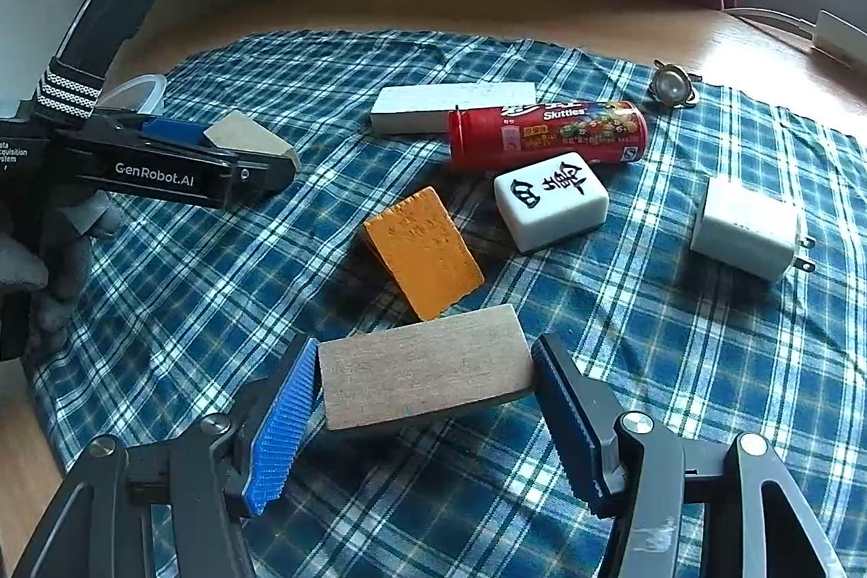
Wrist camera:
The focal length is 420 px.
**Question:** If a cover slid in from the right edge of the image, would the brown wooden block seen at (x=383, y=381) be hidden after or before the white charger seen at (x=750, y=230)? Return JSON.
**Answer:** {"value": "after"}

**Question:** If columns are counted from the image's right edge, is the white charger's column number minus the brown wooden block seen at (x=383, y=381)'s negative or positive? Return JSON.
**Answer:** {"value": "negative"}

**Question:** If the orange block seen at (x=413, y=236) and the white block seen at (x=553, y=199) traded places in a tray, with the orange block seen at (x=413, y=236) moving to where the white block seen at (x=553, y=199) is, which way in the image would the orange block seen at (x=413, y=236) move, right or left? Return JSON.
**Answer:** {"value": "right"}

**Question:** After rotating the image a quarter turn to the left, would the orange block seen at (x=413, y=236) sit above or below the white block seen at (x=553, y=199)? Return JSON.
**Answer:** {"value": "below"}

